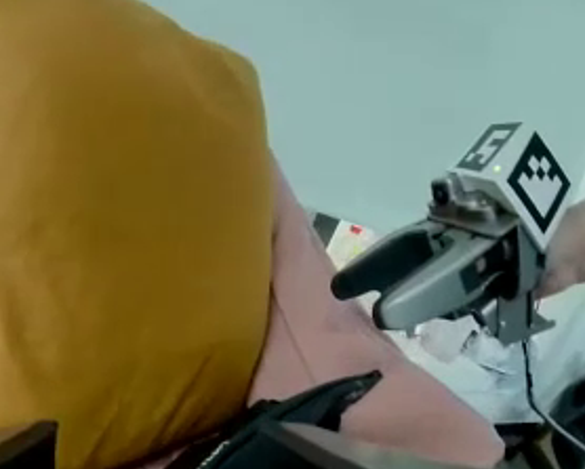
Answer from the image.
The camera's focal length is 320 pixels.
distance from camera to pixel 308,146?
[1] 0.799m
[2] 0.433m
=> 1
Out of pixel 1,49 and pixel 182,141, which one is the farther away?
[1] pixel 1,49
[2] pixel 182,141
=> 2
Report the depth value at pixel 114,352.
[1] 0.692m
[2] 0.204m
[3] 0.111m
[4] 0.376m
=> 2
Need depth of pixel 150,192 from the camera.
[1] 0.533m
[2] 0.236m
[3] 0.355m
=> 2
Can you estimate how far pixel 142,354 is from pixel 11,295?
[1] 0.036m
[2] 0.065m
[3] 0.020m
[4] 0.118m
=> 4
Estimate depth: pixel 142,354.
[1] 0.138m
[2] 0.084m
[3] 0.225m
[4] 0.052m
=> 3
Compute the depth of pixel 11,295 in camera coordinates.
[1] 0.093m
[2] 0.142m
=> 2
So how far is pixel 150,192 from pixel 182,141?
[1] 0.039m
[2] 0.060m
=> 2
